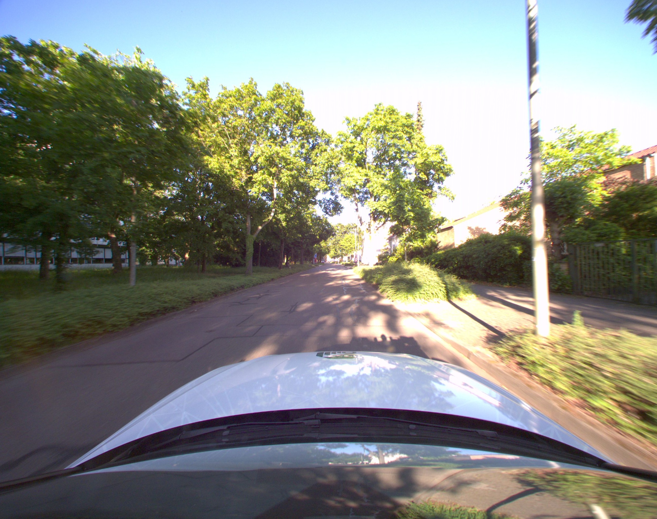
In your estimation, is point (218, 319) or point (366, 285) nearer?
point (218, 319)

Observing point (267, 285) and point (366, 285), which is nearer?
point (366, 285)

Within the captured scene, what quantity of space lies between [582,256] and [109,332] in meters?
13.2

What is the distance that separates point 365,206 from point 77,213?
12.3 m

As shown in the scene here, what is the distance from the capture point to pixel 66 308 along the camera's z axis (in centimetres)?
504

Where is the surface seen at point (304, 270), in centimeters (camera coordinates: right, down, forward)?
(-453, 184, 3829)

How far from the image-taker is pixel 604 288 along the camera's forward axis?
7400mm

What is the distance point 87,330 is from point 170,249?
16.9m

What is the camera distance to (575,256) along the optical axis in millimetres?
7949

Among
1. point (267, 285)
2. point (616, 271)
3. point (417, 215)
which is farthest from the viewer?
point (267, 285)

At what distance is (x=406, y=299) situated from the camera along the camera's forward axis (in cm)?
852

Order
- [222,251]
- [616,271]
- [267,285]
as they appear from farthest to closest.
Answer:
[222,251] → [267,285] → [616,271]

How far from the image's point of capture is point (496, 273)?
37.3ft

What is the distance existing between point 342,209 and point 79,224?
83.0ft

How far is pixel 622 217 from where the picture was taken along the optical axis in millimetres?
8286

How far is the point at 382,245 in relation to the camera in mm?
77352

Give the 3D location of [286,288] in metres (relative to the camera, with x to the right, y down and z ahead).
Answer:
(-2.75, 1.75, 14.52)

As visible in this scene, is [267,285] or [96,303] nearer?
[96,303]

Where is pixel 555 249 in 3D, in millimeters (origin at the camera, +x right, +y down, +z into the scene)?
(7872, -303, 8709)

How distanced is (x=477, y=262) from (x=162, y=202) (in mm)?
18180

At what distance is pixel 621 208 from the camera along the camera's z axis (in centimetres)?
799

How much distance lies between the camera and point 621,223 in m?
8.56

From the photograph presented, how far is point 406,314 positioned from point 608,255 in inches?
285
